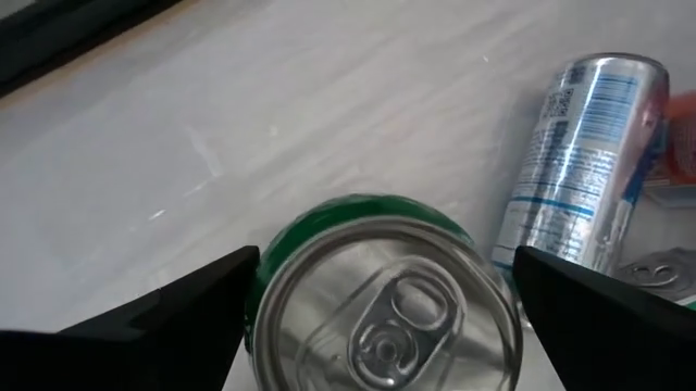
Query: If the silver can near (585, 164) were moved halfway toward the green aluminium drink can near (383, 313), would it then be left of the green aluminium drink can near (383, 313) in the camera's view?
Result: No.
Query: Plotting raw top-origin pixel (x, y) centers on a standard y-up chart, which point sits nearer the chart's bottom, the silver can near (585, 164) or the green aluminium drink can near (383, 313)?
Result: The silver can.
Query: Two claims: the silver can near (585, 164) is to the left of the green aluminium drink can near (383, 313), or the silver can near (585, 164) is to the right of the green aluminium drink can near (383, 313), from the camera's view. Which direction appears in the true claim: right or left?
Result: Right.
